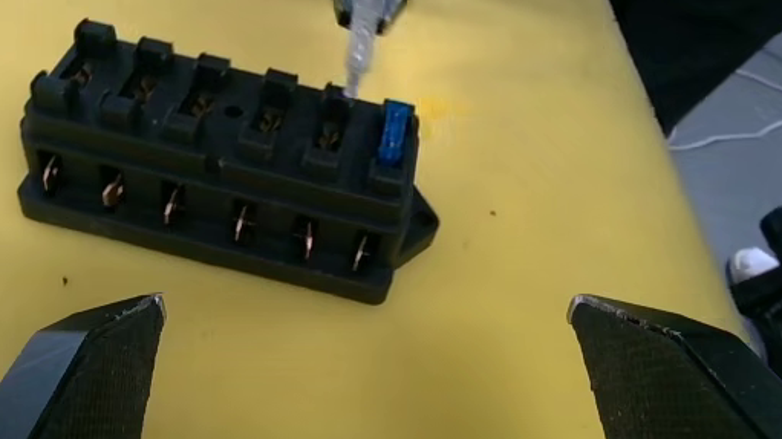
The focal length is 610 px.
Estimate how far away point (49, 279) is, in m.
0.150
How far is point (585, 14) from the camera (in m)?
0.258
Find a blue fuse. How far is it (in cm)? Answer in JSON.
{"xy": [398, 112], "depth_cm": 14.2}
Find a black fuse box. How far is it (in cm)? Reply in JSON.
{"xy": [205, 161], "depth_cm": 14.0}
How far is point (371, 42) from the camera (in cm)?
11.7
